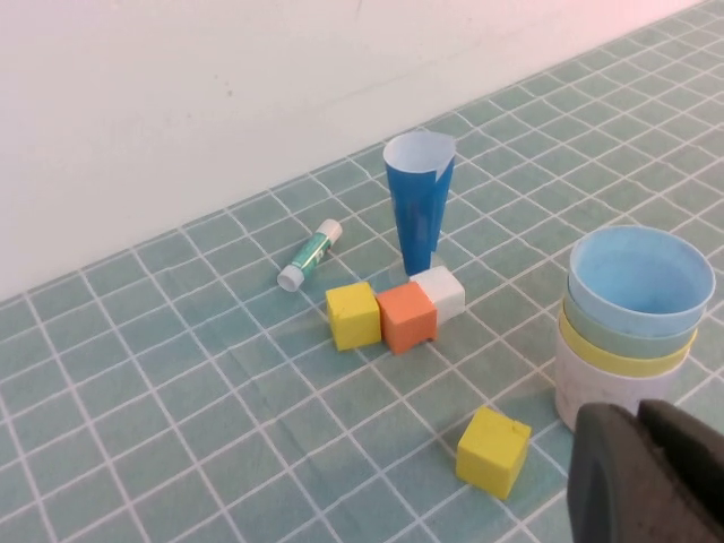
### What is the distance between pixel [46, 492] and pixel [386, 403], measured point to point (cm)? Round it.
~23 cm.

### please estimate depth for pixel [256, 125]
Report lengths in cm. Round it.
~65 cm.

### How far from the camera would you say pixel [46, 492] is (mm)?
~453 mm.

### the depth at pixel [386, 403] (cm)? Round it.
~49 cm.

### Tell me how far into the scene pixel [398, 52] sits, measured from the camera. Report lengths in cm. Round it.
~71 cm.

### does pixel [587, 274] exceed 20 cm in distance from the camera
Yep.

